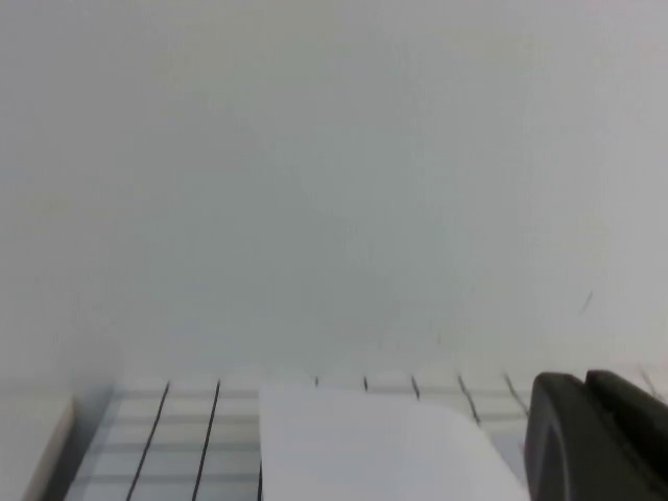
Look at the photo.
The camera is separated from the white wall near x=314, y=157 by 544 mm.
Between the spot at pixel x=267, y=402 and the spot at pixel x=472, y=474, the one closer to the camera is the spot at pixel x=472, y=474.
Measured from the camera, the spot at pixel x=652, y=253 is 629 mm away.
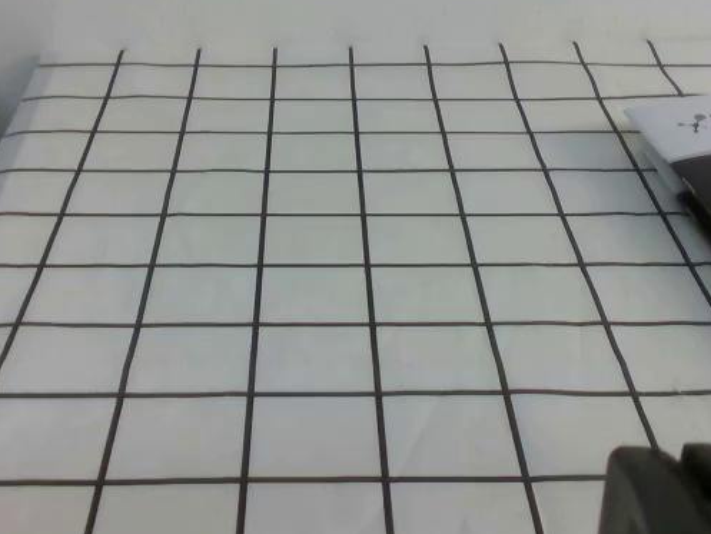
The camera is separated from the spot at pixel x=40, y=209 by 419 mm.
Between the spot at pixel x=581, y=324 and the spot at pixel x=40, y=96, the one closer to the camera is the spot at pixel x=581, y=324.
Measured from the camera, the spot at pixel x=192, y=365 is 338 mm away.
